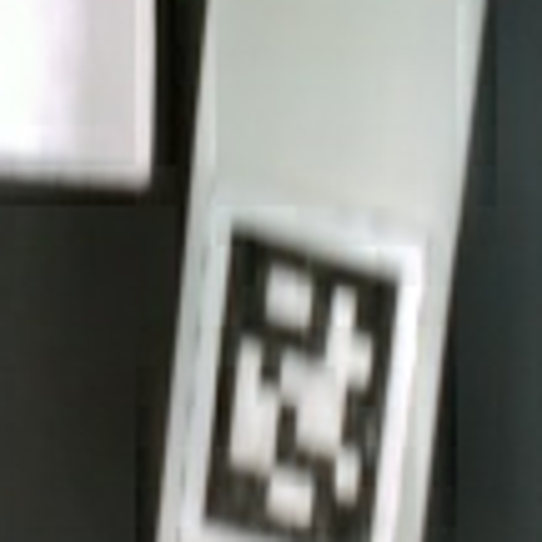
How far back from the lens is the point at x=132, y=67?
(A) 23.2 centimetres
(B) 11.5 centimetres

B

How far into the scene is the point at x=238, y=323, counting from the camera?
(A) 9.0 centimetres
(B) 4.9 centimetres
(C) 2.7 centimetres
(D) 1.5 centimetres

A

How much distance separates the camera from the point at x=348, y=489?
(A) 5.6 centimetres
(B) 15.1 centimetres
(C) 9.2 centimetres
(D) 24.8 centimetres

C

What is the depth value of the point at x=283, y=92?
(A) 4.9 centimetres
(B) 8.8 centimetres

B

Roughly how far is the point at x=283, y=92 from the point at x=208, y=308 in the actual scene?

1.6 centimetres

